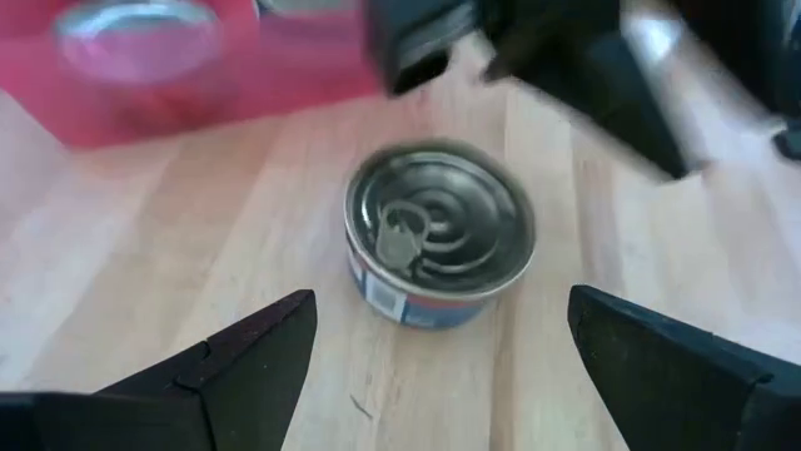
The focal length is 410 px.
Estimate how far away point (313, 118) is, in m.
0.261
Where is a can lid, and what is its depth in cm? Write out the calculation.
Location: (429, 182)
Edges: (346, 219), (533, 219)
Apparent span = 533 - 346 = 187 px
True span ≈ 7.8 cm
Depth = focal length · true span / apparent span = 410 · 7.8 / 187 = 17.1 cm
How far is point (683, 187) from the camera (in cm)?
27.4
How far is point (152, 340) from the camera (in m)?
0.172
